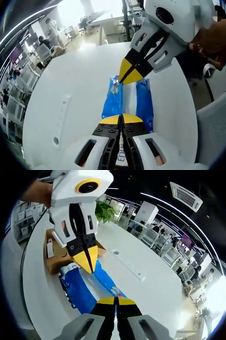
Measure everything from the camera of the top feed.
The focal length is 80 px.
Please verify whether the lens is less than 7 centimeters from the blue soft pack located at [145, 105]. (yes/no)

no

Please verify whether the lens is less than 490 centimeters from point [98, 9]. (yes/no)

yes

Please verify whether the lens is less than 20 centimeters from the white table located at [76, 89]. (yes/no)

no

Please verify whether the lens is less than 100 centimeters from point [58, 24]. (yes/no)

no

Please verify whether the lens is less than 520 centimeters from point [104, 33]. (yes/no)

yes

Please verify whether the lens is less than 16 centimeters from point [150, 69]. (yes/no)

yes

